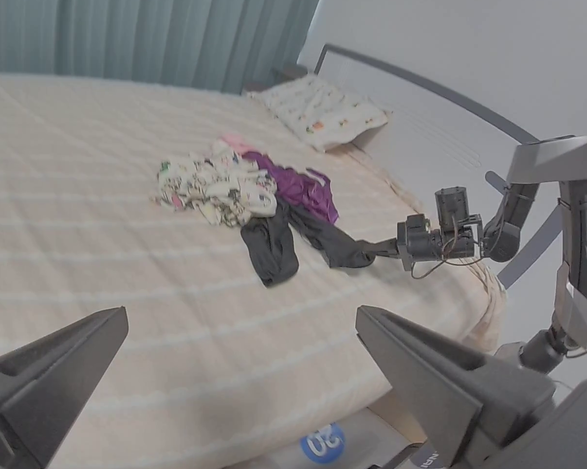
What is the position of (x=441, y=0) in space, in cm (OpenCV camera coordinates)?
(68.8, -91.1, 72.2)

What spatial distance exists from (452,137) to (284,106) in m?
0.785

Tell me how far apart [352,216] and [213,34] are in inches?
55.65

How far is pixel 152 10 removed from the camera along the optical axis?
0.922m

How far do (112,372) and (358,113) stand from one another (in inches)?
46.27

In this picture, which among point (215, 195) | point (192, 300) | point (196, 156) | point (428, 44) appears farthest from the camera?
point (428, 44)

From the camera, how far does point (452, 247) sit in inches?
16.60

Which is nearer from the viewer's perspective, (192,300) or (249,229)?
(192,300)

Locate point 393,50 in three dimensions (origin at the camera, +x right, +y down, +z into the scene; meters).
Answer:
(0.514, -0.826, 0.979)

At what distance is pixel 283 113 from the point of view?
3.751 feet

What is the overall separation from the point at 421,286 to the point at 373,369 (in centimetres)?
30.1

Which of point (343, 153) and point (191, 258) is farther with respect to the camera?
point (343, 153)

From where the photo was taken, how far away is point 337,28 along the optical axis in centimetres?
123.2

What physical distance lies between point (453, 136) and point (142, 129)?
1094 millimetres

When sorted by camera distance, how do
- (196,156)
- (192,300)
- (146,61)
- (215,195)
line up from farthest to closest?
(146,61) > (196,156) > (215,195) > (192,300)

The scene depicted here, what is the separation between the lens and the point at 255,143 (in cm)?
87.4

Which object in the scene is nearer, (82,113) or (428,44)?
(82,113)

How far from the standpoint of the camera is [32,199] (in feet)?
1.070

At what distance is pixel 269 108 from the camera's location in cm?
121.4

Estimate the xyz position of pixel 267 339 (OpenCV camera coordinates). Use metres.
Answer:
(-0.035, 0.164, 0.388)

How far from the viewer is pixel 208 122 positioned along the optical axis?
0.868 metres

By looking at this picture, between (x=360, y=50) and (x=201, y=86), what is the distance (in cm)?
104.1

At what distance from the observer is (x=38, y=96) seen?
547 mm
